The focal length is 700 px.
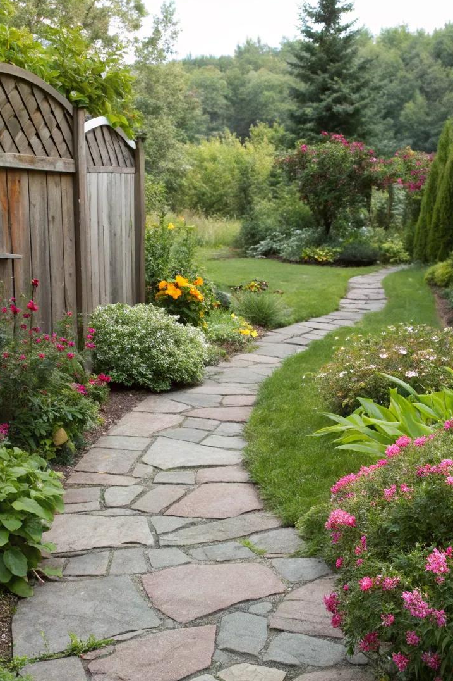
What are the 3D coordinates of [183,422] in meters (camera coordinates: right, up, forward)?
(-0.30, -0.58, 4.92)

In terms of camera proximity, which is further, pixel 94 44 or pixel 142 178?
pixel 94 44

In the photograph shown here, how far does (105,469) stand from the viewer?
403 cm

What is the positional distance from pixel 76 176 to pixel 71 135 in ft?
0.94

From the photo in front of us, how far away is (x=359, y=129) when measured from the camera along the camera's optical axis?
71.9 ft

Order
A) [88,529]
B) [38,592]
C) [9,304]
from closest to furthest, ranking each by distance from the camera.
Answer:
[38,592] → [88,529] → [9,304]

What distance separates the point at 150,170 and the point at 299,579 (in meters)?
20.1

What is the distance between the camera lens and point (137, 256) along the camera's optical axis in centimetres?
678

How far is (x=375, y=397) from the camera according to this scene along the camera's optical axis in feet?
15.0

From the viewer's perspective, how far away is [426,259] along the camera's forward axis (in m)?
14.9

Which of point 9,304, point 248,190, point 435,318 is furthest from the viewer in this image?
point 248,190

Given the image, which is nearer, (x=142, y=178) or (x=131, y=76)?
(x=131, y=76)

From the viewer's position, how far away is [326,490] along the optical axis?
3.58m

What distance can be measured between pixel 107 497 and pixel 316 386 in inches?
84.3

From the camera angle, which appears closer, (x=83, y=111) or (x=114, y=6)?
(x=83, y=111)

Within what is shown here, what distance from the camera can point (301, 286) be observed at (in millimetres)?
11492

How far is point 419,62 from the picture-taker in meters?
42.9

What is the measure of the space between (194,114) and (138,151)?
70.3 feet

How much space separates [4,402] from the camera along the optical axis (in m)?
3.74

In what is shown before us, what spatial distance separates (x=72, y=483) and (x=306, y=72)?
20769 mm

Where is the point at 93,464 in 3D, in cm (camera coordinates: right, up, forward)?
(-78, -73, 411)

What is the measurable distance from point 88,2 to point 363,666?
23.0 m

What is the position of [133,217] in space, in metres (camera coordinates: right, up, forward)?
(-0.88, 1.17, 6.73)
